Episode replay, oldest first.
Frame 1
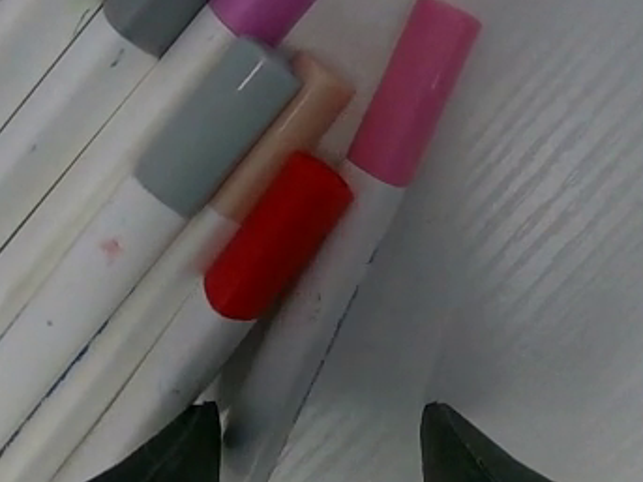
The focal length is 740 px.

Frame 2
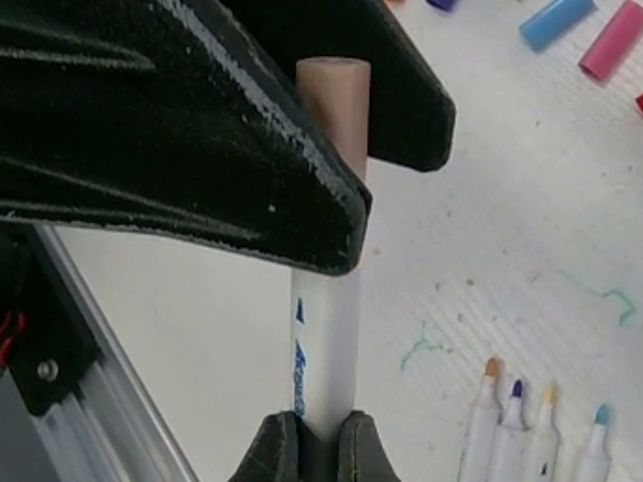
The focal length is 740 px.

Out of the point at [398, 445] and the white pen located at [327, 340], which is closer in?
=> Looks like the white pen located at [327, 340].
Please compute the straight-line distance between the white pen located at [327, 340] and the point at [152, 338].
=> My estimate is 32.8 cm.
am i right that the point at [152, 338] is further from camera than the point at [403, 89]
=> Yes
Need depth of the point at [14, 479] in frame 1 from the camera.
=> About 15.5 cm from the camera.
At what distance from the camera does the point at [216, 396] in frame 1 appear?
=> Around 15.1 cm.
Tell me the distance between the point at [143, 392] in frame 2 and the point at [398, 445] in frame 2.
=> They're about 17.3 cm apart.
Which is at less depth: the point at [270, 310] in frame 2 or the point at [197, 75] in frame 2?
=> The point at [197, 75] in frame 2 is the nearer one.
